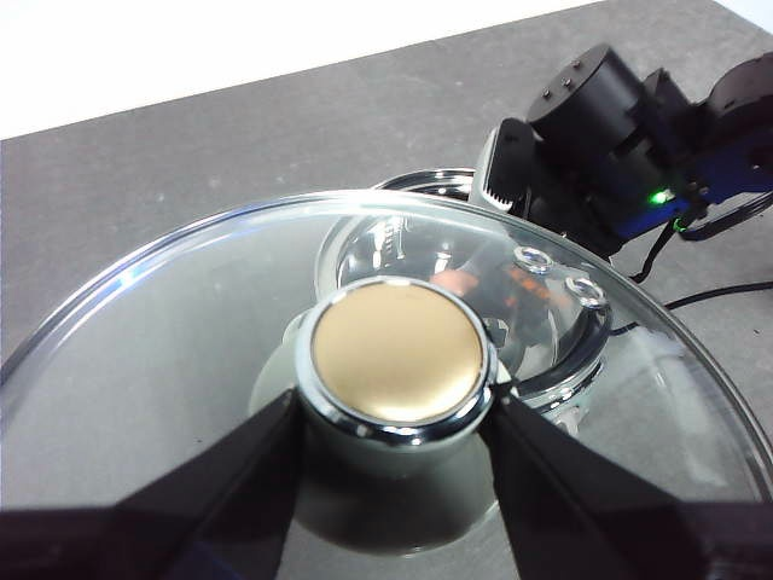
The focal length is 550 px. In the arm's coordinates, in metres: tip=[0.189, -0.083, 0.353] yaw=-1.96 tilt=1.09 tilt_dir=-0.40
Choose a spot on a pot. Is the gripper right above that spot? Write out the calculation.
Pot: pixel (483, 291)
Going straight down, the gripper lands at: (395, 401)
Gap right in the picture ≈ 0.036 m
Gap up in the picture ≈ 0.074 m
Picture right, in the arm's axes = (cos(yaw), sin(yaw)) = (cos(-1.96), sin(-1.96)) = (-0.379, -0.925)
Picture up, in the arm's axes = (-sin(yaw), cos(yaw)) = (0.925, -0.379)
Move = gap right * picture right + gap up * picture up = 0.036 * (-0.379, -0.925) + 0.074 * (0.925, -0.379) = (0.055, -0.061) m
Goal = tip + move = (0.189, -0.083) + (0.055, -0.061) = (0.244, -0.144) m
Distance to move = sqrt(0.055^2 + (-0.061)^2) = 0.082 m
Lined up (within 0.02 m)? 0.082 >= 0.02, so no
